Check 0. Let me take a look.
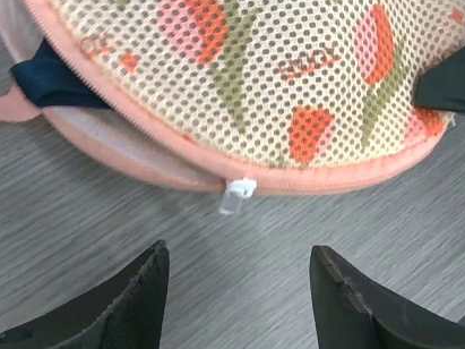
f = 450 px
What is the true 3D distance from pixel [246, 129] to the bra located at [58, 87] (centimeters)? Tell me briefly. Straight line: 6.2 cm.
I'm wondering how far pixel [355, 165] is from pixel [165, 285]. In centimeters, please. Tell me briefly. Roughly 8.0 cm.
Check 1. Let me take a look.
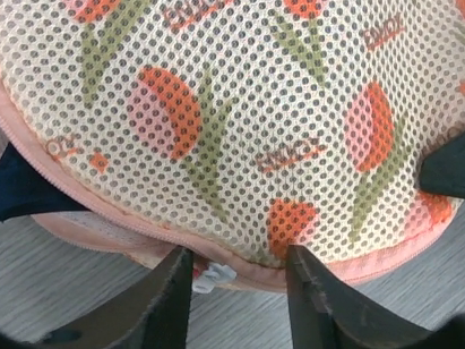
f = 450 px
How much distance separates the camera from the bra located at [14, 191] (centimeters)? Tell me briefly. 12.7 cm from the camera.
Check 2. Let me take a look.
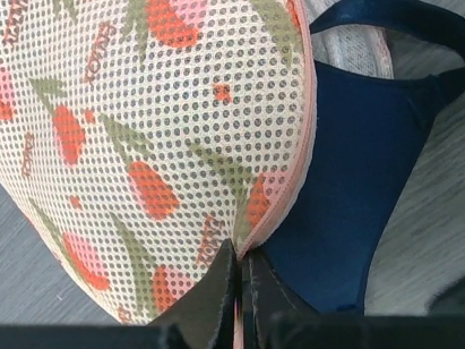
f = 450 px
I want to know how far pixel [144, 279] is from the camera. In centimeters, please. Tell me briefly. Depth: 17.1 cm.
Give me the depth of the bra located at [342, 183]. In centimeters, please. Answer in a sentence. The depth is 15.8 cm.
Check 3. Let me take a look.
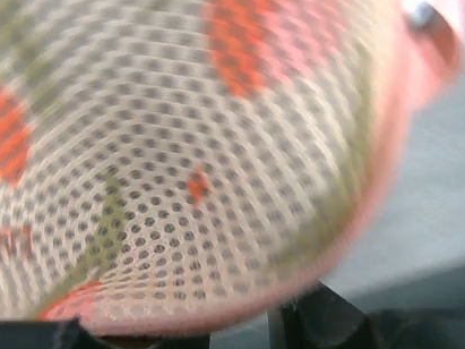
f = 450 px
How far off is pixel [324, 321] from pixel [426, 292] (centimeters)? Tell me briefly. 11.5 cm or so.
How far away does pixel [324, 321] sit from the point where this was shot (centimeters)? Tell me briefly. About 7.9 cm from the camera.
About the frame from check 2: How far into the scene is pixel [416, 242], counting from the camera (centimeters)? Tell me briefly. Roughly 17.4 cm.
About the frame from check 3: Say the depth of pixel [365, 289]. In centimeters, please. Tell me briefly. About 16.9 cm.
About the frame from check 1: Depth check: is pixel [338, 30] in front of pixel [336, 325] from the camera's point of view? No.
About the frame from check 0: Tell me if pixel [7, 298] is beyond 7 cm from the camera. Yes.
